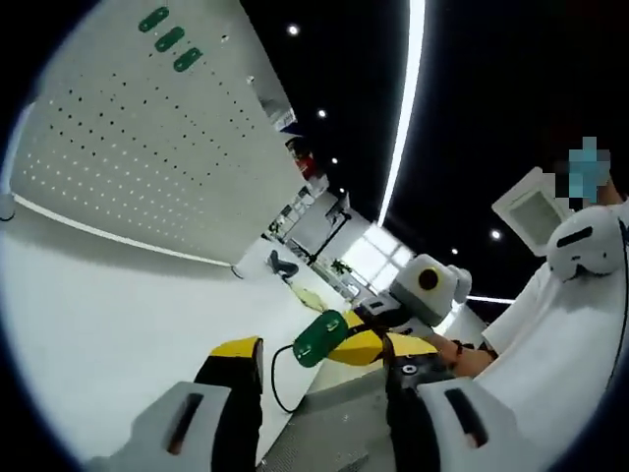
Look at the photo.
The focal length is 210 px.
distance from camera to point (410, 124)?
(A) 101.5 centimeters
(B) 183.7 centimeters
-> B
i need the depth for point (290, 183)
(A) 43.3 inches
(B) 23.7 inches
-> B
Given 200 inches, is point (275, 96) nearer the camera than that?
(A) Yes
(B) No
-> A
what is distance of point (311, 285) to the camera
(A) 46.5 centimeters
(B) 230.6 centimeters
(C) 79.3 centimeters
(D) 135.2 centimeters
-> D
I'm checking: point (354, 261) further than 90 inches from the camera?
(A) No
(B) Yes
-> B
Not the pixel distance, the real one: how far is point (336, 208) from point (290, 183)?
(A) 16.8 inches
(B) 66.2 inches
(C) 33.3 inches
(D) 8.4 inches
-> B
